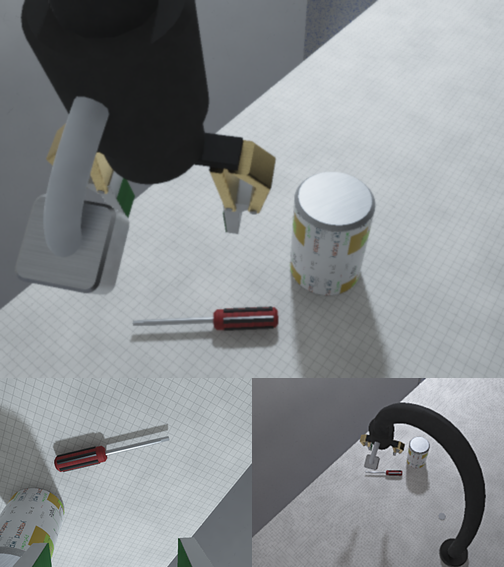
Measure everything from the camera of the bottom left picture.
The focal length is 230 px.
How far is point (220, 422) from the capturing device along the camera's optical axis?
27.8cm

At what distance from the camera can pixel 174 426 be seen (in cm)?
27.9

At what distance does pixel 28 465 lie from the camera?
29.5 cm

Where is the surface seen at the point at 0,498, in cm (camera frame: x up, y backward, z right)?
(-3.5, -31.6, -16.9)

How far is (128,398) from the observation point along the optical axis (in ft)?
0.853

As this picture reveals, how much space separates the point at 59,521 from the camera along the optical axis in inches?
11.67

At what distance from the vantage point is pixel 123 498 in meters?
0.326

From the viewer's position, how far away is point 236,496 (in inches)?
30.35

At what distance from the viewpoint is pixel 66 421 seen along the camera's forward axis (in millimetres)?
269

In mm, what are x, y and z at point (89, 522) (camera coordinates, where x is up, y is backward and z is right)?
(-74, -345, -55)

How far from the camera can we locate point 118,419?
0.890 ft

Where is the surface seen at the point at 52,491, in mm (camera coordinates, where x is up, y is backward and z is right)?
(-25, -315, -99)
